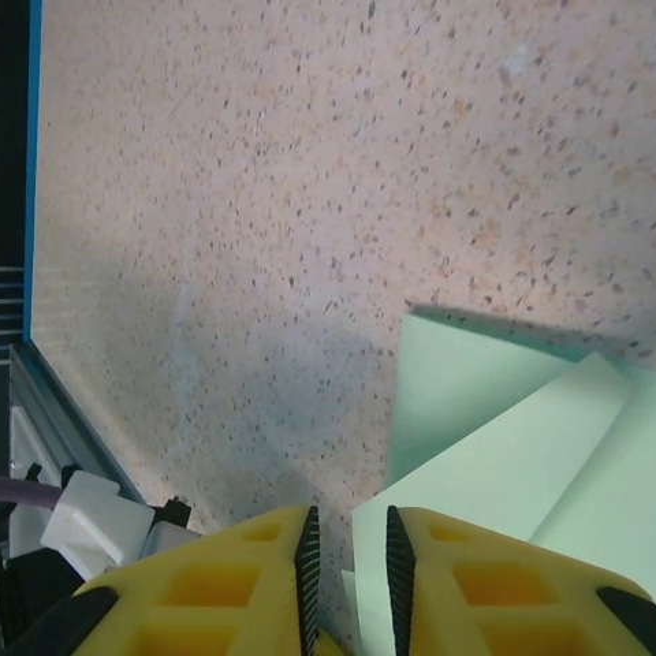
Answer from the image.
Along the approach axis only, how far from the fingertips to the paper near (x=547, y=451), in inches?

Approximately 1.8 in

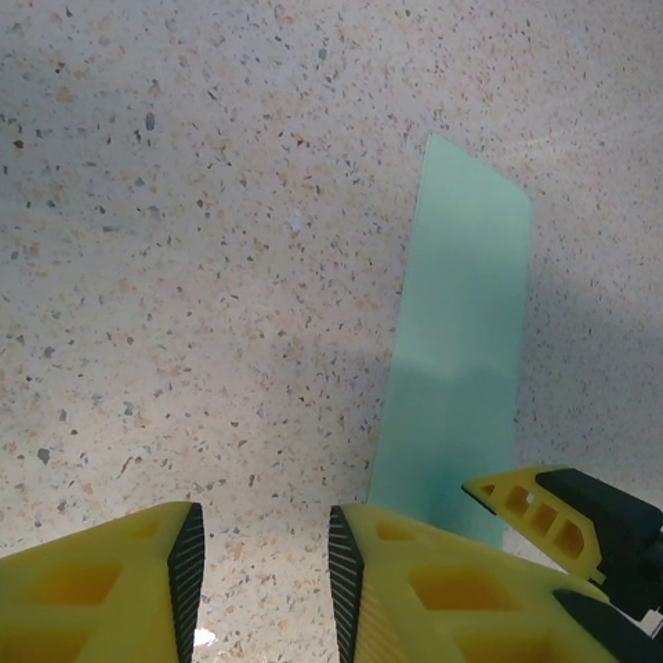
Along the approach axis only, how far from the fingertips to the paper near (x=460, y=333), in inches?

Approximately 6.7 in

